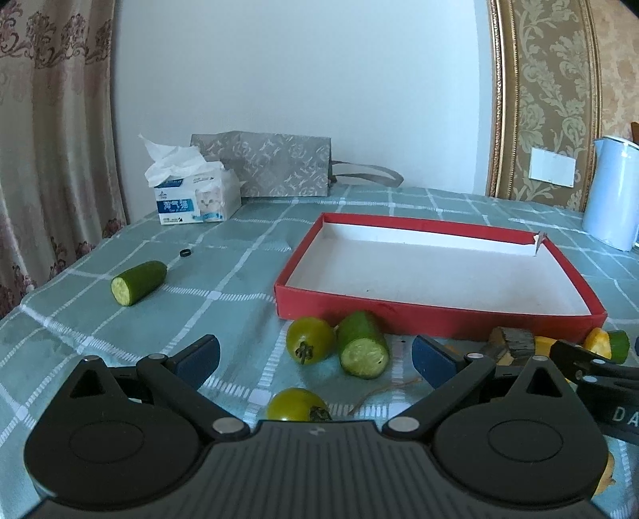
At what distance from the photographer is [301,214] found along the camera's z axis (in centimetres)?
49.6

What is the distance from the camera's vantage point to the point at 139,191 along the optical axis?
971mm

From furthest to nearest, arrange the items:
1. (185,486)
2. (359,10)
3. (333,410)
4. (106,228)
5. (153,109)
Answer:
(106,228) > (153,109) > (359,10) > (333,410) > (185,486)

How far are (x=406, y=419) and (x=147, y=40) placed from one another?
1.223m

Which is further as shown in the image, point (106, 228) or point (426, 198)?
point (106, 228)

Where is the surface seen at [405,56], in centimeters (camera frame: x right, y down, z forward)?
(24.6, -58.1, 65.3)

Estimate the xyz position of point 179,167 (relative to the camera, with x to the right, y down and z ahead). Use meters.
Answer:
(-0.231, -0.165, 0.444)

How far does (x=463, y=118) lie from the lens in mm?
703

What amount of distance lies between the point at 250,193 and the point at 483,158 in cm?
62.1

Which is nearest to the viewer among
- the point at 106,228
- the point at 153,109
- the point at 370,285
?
the point at 370,285

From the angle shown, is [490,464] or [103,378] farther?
[103,378]

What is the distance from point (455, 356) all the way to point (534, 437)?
5.6 centimetres

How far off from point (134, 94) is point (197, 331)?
1.043 meters

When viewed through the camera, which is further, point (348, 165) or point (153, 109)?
point (153, 109)

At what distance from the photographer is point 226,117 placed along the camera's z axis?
81.3cm

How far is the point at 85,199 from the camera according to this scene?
770 mm

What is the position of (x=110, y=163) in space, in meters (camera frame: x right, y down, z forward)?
(-0.772, -0.384, 0.873)

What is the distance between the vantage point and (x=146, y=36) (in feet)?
2.277

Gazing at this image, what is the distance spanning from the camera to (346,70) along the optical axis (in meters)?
0.702

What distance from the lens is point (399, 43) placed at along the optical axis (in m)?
0.638

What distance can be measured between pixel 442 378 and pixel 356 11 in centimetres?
91.7

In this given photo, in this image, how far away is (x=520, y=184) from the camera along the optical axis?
66.4 centimetres

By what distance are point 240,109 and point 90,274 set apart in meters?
0.681
